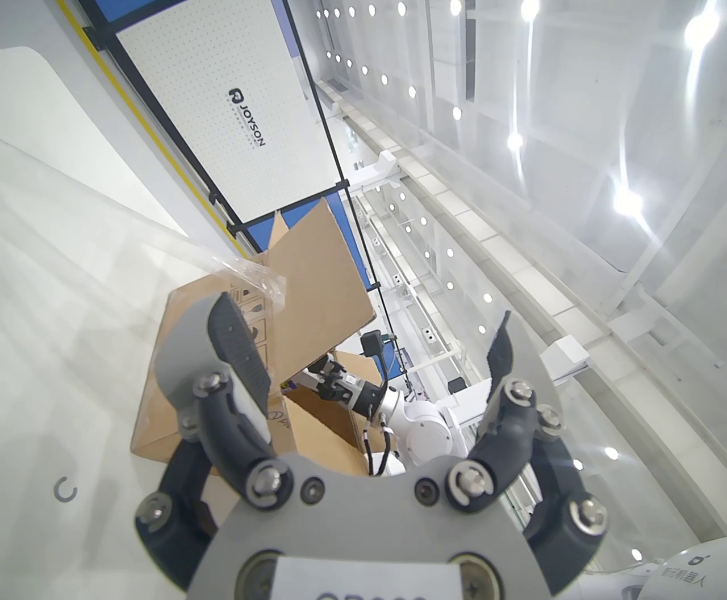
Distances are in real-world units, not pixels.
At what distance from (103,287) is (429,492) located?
0.399m

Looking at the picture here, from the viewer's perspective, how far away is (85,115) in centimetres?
34.5

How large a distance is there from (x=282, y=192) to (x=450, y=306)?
5662mm

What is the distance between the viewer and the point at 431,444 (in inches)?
16.48

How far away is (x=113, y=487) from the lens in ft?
0.724

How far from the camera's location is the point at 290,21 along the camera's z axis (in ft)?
5.364

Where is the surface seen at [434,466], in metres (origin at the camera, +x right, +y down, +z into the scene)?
(0.015, 0.039, 0.063)

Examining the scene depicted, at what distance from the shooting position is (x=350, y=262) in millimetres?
276

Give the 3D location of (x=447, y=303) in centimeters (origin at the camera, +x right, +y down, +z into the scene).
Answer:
(203.9, 7.9, 722.8)

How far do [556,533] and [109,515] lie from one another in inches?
12.93

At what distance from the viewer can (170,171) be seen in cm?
181.5

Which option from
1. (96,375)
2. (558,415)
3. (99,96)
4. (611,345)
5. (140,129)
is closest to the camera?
(558,415)

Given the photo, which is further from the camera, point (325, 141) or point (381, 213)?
point (381, 213)

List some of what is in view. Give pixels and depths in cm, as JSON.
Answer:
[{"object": "box", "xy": [308, 294], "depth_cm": 29.1}]

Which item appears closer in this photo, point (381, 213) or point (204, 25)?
point (204, 25)

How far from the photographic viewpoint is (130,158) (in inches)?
56.53

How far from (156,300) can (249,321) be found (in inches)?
6.59

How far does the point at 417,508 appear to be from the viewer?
0.183 feet
